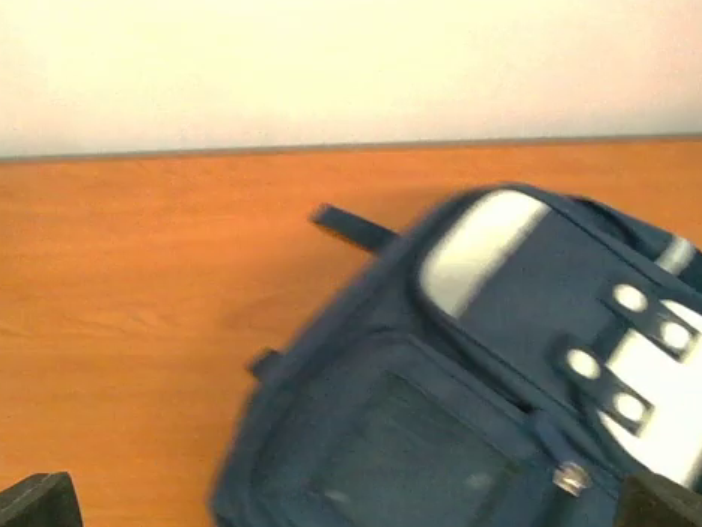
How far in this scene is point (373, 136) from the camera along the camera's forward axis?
2.017 ft

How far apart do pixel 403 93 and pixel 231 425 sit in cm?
35.2

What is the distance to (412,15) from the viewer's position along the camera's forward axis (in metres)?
0.518

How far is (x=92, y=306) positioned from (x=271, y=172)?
8.29 inches

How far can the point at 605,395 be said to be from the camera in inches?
12.22

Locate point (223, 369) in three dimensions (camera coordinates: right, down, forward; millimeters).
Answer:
(-97, 81, 441)

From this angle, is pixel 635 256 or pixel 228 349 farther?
pixel 228 349

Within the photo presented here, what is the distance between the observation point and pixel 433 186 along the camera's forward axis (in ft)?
1.854

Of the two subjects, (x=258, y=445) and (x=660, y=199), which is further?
(x=660, y=199)

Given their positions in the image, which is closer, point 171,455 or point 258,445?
point 258,445

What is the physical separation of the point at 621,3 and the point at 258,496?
0.498m

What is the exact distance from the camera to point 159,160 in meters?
0.597

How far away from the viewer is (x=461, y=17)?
52.0cm

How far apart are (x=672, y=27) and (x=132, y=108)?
0.506m

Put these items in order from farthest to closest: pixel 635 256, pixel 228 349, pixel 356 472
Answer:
pixel 228 349
pixel 635 256
pixel 356 472

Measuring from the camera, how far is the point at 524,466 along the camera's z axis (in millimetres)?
288

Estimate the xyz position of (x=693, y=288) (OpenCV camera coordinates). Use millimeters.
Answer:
(235, 17, 402)

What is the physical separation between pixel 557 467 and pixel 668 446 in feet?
0.205

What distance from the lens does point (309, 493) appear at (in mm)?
281

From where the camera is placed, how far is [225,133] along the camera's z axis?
0.603 m

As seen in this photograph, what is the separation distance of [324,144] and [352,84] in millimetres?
75

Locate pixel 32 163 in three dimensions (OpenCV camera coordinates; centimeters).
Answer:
(-32.6, -10.1, 59.7)

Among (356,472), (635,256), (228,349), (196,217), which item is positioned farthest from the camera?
(196,217)
